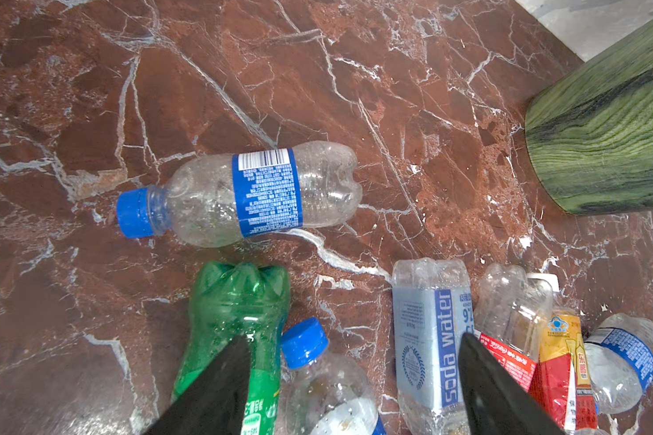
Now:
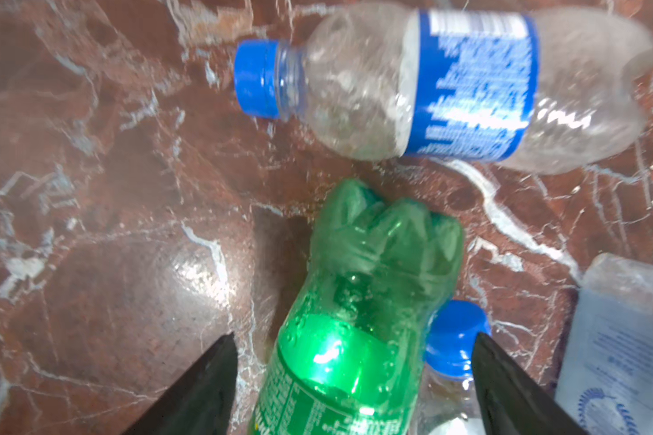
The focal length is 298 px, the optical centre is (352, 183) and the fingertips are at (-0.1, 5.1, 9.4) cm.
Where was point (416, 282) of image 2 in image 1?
[258, 312]
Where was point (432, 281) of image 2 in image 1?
[269, 308]
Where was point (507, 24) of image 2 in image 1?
[279, 158]
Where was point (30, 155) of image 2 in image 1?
out of view
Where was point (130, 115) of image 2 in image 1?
[28, 262]
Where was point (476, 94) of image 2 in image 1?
[269, 197]
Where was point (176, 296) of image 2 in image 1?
[83, 395]
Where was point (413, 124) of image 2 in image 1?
[239, 219]
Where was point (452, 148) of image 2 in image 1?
[268, 226]
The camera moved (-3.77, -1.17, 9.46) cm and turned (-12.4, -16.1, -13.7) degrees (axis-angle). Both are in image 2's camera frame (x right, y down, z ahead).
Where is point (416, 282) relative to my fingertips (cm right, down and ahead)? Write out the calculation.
Same point in image 1: (258, 312)
Lens distortion: small
With the camera's turn undone = (258, 312) rotated by (12.4, 16.1, 13.7) degrees = (330, 223)
Shift in x = 330 - 416 = -86 px
Pixels from centre = 330 - 352 = -22 px
Depth = (focal length × move right - pixels from centre × move ahead) / shift = (298 × (-3.77) - (-22) × 9.46) / (-86) = (-1123.46 - (-208.12)) / (-86) = -915.34 / (-86) = 10.6 cm
Right of the camera ≈ 2.3 cm
Down from the camera ≈ 3.3 cm
From the fingertips = (right, down, depth) - fingertips = (2.3, 3.3, 10.6) - (-0.1, 5.1, 9.4) = (2.4, -1.8, 1.2) cm
Between the fingers? no
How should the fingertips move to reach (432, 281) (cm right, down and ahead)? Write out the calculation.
Same point in image 1: (269, 308)
Lens distortion: small
With the camera's turn undone = (269, 308) rotated by (12.4, 16.1, 13.7) degrees = (339, 223)
Shift in x = 339 - 432 = -93 px
Pixels from centre = 339 - 352 = -13 px
Depth = (focal length × move right - pixels from centre × move ahead) / shift = (298 × (-3.77) - (-13) × 9.46) / (-93) = (-1123.46 - (-122.98)) / (-93) = -1000.48 / (-93) = 10.8 cm
Right of the camera ≈ 2.9 cm
Down from the camera ≈ 3.3 cm
From the fingertips = (right, down, depth) - fingertips = (2.9, 3.3, 10.8) - (-0.1, 5.1, 9.4) = (3.0, -1.8, 1.4) cm
Between the fingers? no
